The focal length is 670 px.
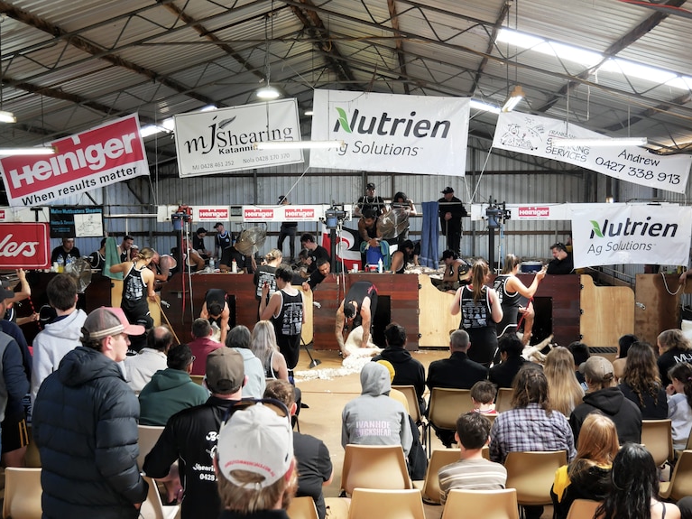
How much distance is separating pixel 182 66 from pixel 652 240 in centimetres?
982

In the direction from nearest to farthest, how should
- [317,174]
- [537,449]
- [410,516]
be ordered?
1. [410,516]
2. [537,449]
3. [317,174]

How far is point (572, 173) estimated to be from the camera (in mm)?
21190

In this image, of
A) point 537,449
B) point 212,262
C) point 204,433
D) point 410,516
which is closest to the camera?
point 204,433

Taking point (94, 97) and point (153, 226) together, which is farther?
point (153, 226)

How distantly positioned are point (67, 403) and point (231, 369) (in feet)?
2.16

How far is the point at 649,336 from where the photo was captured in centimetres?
1028

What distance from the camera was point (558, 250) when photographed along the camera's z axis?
35.8 ft

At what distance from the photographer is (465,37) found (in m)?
11.5

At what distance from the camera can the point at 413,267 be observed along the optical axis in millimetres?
11316

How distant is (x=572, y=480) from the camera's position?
3206 millimetres

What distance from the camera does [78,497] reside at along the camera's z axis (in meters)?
2.60

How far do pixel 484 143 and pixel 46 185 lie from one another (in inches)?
596

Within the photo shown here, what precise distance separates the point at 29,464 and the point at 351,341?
19.6 feet

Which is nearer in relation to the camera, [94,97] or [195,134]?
[195,134]

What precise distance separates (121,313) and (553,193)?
20.1m

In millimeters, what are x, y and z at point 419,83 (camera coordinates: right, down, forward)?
(1684, -4009, 15395)

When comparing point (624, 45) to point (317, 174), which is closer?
point (624, 45)

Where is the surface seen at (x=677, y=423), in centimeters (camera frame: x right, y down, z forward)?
(232, 115, 476)

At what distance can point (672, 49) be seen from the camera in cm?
870

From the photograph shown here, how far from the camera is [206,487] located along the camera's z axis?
8.34ft

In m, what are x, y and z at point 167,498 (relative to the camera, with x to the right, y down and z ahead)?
(-1.04, 1.40, 3.93)

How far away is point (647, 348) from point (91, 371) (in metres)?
3.78
